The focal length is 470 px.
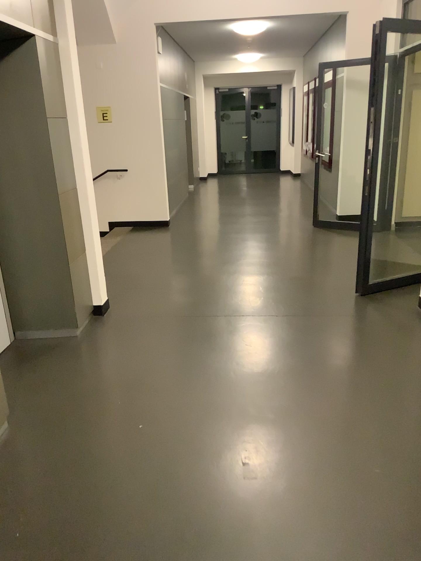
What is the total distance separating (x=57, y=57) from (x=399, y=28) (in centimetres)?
270

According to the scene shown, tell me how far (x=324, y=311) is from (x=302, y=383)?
1.13 metres

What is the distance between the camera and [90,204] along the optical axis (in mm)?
3719

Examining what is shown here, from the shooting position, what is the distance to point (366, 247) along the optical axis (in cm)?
411

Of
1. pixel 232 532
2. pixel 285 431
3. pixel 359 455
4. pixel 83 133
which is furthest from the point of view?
pixel 83 133

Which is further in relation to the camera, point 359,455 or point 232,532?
point 359,455

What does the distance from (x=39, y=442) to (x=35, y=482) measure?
11.2 inches

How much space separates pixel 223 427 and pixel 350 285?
2.39 m

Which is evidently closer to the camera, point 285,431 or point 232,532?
point 232,532

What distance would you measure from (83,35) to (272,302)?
2.76 m

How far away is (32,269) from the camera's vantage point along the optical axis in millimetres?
3387

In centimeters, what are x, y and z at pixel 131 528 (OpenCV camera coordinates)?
(-31, 101, 184)

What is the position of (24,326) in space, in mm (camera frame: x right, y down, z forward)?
(-1413, 398, 3543)

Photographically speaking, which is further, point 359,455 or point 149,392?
point 149,392

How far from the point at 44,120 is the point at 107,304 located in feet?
5.47

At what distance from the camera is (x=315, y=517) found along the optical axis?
6.08ft

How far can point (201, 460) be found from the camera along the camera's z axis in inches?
86.4

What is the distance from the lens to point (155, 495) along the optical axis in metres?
2.00

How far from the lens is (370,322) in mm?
3570

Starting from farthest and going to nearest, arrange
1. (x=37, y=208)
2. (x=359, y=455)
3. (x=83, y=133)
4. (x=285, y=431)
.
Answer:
(x=83, y=133)
(x=37, y=208)
(x=285, y=431)
(x=359, y=455)

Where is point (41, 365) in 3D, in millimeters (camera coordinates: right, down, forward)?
(-1136, 620, 3145)

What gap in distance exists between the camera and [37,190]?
321 cm

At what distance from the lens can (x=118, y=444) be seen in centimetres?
234
